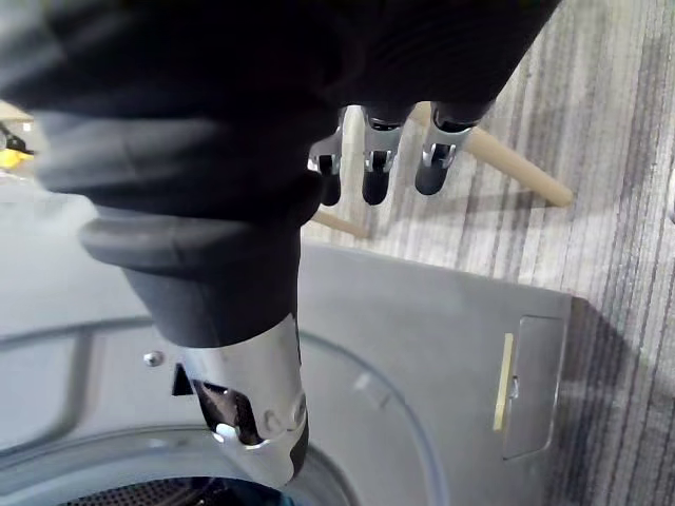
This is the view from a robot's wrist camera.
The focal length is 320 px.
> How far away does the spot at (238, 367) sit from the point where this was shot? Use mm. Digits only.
63
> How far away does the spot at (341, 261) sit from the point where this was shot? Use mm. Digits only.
216
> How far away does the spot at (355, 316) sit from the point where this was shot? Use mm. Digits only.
223
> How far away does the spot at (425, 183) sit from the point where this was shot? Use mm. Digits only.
170
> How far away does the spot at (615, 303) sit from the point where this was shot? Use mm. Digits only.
351
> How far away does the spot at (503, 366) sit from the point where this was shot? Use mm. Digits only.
322
